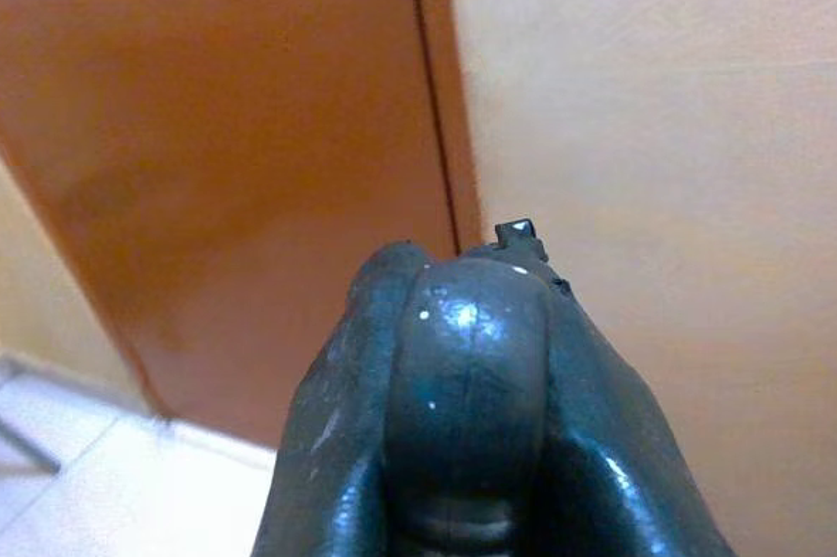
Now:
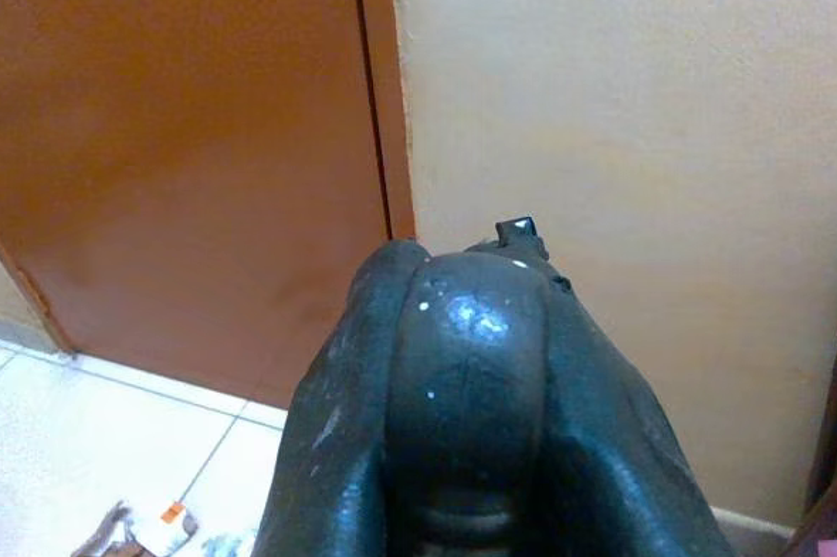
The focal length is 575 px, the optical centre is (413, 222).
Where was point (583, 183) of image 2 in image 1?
[661, 259]
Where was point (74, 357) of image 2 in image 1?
[167, 424]
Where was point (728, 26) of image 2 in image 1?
[801, 107]
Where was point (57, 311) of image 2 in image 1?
[154, 379]
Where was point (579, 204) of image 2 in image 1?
[658, 279]
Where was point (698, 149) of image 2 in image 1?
[780, 224]
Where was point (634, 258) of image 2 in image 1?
[720, 331]
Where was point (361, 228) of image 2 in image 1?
hidden
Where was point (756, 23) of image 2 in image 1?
[831, 103]
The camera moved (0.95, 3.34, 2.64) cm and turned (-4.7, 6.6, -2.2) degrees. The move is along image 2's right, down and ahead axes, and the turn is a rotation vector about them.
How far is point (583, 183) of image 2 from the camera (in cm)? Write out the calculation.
Same point in image 1: (661, 259)
Lens distortion: small
With the camera's turn undone = (661, 259) rotated by (4.7, -6.6, 2.2) degrees = (585, 219)
Shift in y = 219 − 183 = 36 px
Pixels from centre = 219 − 222 = -3 px
Depth = (focal length × move down − pixels from centre × move ahead) ÷ shift = (575 × 3.34 − (-3) × 2.64) ÷ 36 = (1920.5 − (-7.92)) ÷ 36 = 1928.42 ÷ 36 = 53.6 cm
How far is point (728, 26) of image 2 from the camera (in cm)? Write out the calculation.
Same point in image 1: (801, 107)
Lens distortion: small
With the camera's turn undone = (801, 107) rotated by (4.7, -6.6, 2.2) degrees = (722, 80)
Shift in y = 80 − 26 = 54 px
Pixels from centre = 80 − 222 = -142 px
Depth = (focal length × move down − pixels from centre × move ahead) ÷ shift = (575 × 3.34 − (-142) × 2.64) ÷ 54 = (1920.5 − (-374.88)) ÷ 54 = 2295.38 ÷ 54 = 42.5 cm
